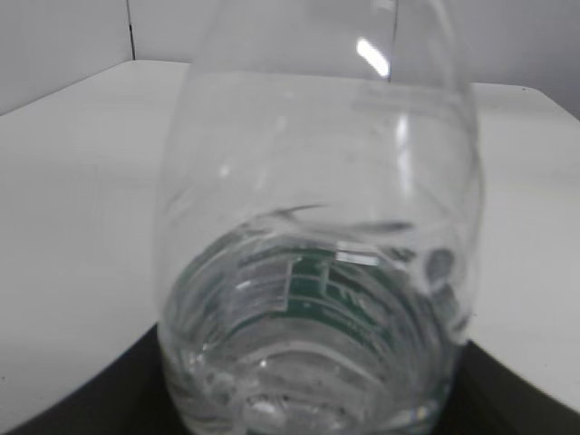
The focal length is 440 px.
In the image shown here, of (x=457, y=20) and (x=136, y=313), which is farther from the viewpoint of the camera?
(x=457, y=20)

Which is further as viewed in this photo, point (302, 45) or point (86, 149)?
point (302, 45)

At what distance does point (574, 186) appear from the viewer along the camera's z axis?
34.8cm

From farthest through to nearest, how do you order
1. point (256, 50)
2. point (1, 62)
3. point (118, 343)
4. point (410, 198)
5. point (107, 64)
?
point (107, 64), point (256, 50), point (1, 62), point (410, 198), point (118, 343)

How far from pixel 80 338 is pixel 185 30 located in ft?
1.552

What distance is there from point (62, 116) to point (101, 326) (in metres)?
0.284

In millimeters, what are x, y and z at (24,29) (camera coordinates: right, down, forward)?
(-237, -154, 401)

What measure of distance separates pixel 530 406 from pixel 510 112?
0.499 metres

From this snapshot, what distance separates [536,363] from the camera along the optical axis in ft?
0.633

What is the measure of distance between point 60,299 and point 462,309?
0.194 meters

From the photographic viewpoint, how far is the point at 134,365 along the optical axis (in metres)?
0.086

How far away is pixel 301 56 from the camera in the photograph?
47.2cm

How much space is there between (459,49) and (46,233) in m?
0.530

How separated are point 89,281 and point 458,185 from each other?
0.263m

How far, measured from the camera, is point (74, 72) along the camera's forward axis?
0.485 meters

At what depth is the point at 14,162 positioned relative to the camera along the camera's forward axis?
12.96 inches

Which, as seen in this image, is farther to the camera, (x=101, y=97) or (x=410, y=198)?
(x=101, y=97)

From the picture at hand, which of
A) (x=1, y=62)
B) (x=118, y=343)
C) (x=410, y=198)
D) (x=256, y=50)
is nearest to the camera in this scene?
(x=118, y=343)

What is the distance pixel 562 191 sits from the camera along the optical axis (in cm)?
33.9

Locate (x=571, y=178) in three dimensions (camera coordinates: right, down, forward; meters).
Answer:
(0.224, -0.019, 0.359)

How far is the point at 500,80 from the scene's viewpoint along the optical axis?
23.43 inches

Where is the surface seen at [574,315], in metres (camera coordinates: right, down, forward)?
(0.139, 0.055, 0.220)

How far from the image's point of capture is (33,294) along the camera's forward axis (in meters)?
0.214
